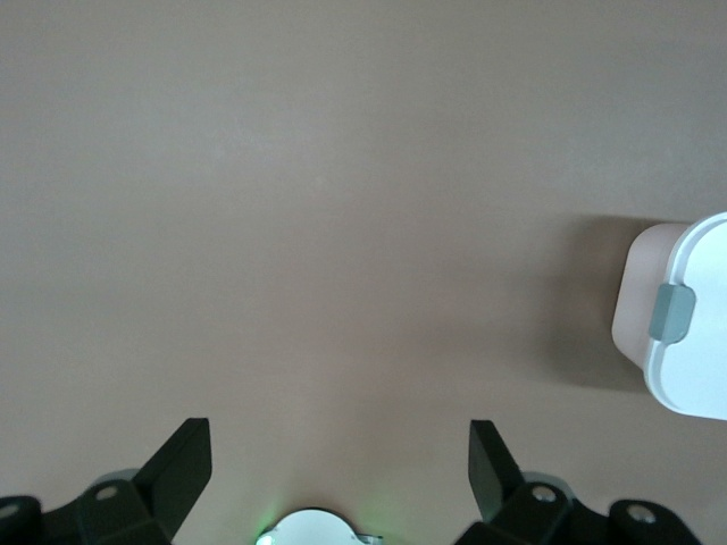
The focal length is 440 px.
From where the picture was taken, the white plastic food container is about 48.0cm away.
